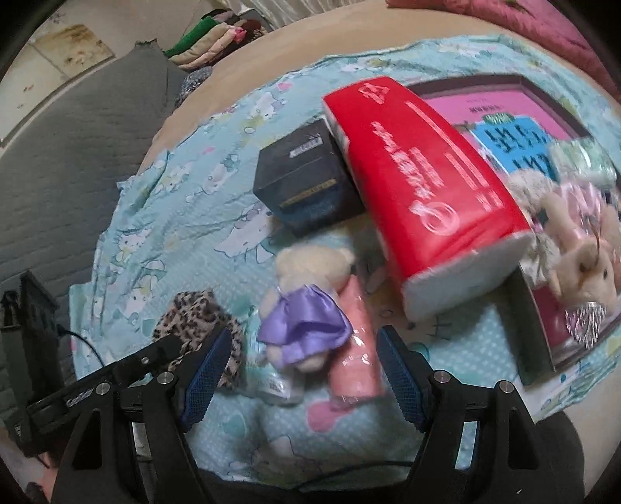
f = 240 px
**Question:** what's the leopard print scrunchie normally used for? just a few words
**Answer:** tying up hair

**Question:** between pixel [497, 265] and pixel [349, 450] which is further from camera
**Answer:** pixel [349, 450]

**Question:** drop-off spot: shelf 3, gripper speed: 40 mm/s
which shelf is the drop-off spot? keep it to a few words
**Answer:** shelf 3

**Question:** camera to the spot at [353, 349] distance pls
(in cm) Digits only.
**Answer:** 14.7

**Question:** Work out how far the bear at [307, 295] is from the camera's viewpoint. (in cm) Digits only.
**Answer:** 13.8

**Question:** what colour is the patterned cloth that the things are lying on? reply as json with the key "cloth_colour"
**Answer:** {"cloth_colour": "light blue"}

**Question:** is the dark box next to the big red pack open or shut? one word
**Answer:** shut

